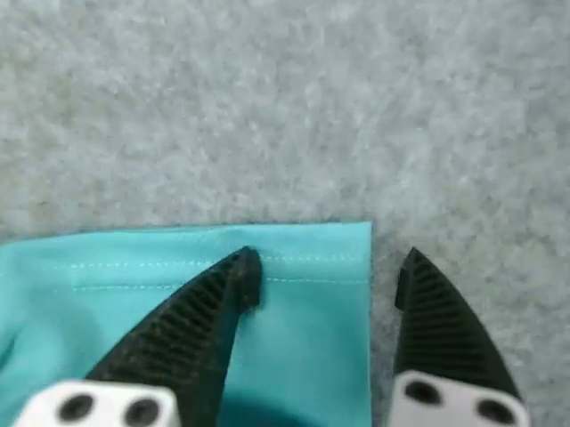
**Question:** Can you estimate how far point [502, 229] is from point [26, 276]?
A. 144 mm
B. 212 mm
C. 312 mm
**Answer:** A

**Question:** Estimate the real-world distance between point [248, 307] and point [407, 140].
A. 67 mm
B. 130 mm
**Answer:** A

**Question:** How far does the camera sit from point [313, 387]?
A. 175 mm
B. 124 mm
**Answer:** B

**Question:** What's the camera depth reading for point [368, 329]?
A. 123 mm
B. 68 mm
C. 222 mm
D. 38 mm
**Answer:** A

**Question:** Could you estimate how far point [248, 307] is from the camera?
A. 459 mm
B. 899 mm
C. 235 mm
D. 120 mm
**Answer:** D

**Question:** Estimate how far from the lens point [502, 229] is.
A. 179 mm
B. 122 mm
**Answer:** B

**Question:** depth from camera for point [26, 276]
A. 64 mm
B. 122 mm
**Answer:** B

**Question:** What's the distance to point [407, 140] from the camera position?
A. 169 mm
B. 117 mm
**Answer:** B

